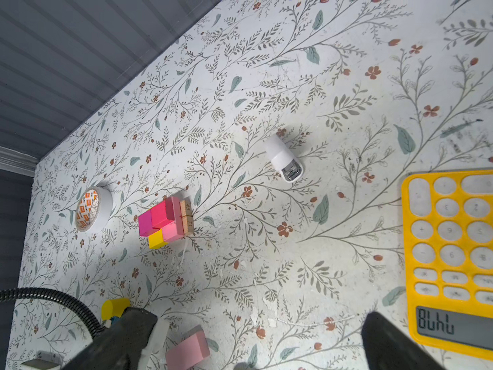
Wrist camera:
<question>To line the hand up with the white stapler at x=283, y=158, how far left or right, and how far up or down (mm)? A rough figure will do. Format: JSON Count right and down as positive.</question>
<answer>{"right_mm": 35, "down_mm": -9}</answer>
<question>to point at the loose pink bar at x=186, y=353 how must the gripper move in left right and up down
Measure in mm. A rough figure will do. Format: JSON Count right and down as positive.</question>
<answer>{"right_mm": -84, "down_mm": 210}</answer>
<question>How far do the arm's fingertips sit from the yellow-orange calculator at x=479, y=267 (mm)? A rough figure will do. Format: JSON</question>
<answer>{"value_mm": 200}</answer>
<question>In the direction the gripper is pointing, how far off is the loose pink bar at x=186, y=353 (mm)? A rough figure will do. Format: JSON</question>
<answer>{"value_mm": 111}</answer>
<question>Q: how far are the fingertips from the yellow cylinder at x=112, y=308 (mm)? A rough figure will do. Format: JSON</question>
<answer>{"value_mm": 357}</answer>
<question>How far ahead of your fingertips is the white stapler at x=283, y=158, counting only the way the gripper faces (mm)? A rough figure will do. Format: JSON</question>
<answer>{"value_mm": 181}</answer>
